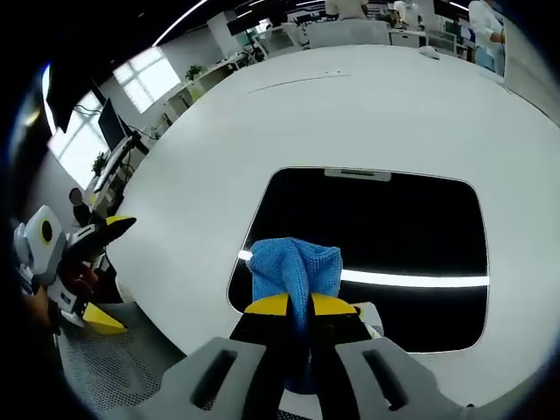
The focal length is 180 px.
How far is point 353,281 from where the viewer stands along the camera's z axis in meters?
0.128

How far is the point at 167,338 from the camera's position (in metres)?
0.146

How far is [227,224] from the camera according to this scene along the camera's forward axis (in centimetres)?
20.3

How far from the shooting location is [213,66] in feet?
10.073

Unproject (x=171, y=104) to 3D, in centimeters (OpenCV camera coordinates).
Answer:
(-302.8, -276.3, 336.3)

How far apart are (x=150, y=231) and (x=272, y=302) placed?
288 mm

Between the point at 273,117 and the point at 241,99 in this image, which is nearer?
the point at 273,117

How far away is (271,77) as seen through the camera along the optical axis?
1.588 ft

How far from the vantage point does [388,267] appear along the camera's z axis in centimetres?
12.4

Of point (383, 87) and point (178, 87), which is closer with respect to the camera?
point (383, 87)

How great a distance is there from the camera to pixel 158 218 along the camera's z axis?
266 mm

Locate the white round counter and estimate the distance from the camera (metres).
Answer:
[351,115], 0.242 metres

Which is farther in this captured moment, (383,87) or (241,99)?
(241,99)

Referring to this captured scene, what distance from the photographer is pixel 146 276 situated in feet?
0.680

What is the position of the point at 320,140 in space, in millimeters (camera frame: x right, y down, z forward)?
(40, -96, 229)

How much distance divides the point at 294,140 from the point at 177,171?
0.257 m

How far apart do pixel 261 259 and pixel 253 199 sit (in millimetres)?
99

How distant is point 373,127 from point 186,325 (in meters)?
0.337

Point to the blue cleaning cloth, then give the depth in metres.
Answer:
(294,269), 0.110 metres

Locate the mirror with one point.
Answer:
[375, 253]
